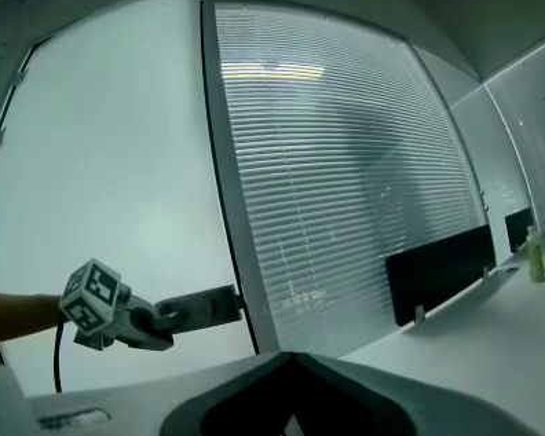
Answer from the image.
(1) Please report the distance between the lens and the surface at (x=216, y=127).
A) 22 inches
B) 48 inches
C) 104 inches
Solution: A
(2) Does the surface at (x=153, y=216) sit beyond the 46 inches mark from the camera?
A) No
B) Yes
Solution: A
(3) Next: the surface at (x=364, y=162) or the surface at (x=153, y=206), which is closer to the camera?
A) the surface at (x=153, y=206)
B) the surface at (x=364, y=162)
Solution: A
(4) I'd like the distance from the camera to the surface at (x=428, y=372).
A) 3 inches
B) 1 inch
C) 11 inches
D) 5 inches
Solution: C
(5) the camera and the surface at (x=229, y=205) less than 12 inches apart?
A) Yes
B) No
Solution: B
